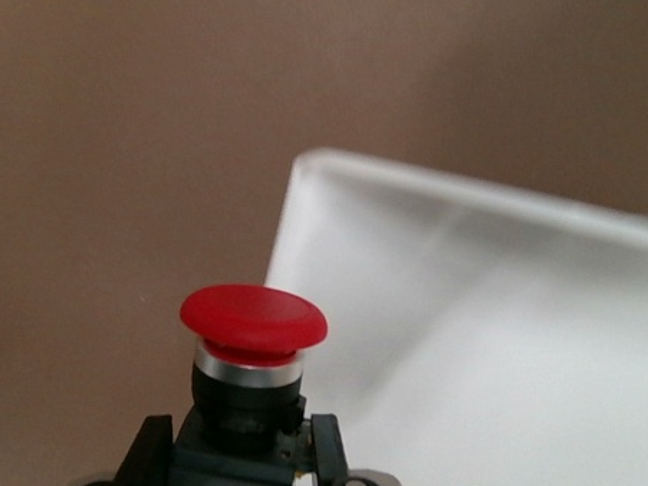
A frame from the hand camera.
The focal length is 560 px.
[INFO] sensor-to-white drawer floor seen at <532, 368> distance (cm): 32.3
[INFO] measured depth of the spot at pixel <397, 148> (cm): 33.8
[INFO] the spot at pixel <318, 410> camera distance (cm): 32.8
